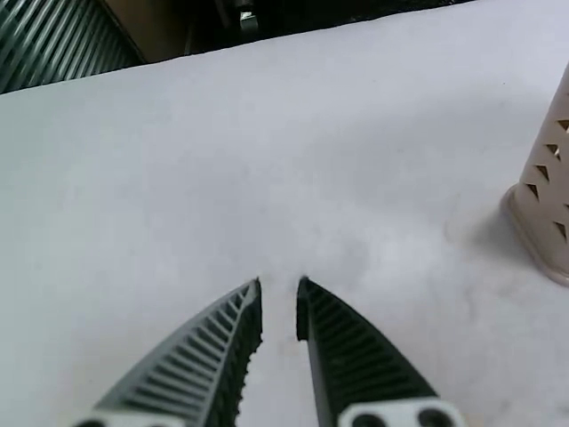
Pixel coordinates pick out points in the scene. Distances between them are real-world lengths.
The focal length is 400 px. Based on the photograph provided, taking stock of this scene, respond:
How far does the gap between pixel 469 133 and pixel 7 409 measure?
35.0cm

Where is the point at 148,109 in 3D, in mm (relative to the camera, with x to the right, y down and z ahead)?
(-129, -98, 378)

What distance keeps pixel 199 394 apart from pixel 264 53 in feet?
1.193

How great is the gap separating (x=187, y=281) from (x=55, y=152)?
204mm

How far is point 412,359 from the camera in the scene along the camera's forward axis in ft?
0.694

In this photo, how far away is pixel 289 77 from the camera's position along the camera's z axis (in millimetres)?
365

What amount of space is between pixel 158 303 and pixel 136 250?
49mm

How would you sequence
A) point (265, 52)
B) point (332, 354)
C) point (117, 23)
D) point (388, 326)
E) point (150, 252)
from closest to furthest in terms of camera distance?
1. point (332, 354)
2. point (388, 326)
3. point (150, 252)
4. point (265, 52)
5. point (117, 23)

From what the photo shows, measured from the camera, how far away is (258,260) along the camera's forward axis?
10.38 inches

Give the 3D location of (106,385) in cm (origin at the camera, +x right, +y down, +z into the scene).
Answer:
(-10.5, 10.0, 23.6)

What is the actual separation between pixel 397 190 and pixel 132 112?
0.259 meters

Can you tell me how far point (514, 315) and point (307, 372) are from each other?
114mm

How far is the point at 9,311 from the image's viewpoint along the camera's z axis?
0.279 metres

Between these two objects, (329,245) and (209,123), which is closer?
(329,245)

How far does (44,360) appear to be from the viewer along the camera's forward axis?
0.253 meters

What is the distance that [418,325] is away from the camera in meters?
0.221

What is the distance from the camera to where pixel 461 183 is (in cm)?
26.6

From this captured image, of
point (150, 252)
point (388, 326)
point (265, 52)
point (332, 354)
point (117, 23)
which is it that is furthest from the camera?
point (117, 23)

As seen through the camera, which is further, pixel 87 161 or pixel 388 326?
pixel 87 161

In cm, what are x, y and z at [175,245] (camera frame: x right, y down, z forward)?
(-7.8, 2.2, 28.3)

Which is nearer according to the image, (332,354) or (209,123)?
(332,354)

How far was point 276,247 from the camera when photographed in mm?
266

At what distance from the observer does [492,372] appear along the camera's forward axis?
20.1cm
